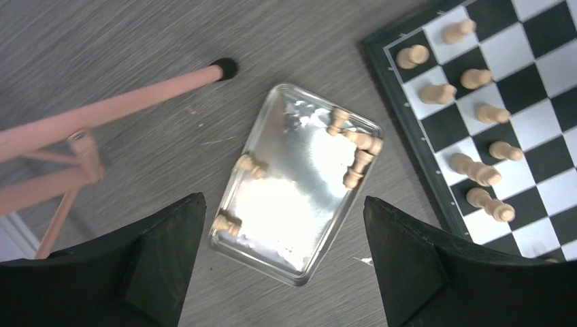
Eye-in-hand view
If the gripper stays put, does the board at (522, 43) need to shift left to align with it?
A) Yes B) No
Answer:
A) Yes
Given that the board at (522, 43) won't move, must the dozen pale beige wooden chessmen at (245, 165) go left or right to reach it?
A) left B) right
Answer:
B) right
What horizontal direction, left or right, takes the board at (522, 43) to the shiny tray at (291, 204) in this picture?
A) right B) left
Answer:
B) left
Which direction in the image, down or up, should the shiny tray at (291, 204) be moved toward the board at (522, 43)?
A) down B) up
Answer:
B) up
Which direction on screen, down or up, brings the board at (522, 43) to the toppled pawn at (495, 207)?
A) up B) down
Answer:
B) down
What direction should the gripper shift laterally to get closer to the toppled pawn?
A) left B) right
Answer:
B) right
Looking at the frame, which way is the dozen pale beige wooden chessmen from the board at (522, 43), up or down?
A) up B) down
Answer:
B) down
